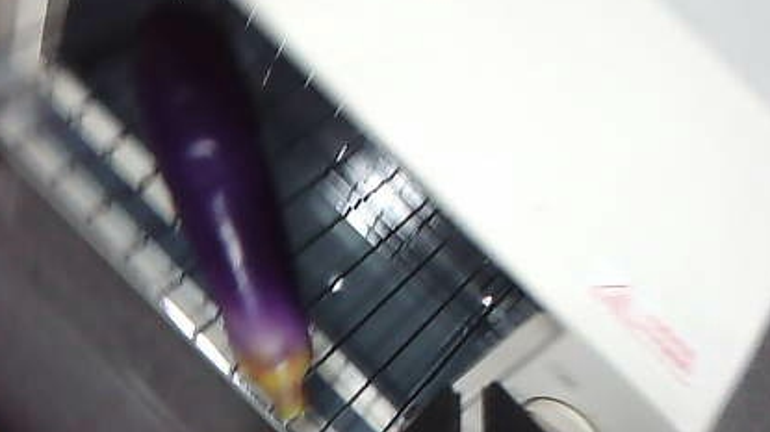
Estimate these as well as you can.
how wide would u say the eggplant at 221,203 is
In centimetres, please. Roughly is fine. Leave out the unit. 4
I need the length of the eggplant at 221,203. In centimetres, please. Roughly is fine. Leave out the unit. 19
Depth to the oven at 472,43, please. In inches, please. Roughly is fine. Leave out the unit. 14
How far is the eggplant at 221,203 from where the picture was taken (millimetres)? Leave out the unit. 354
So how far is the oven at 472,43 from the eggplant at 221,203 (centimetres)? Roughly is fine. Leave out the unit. 13
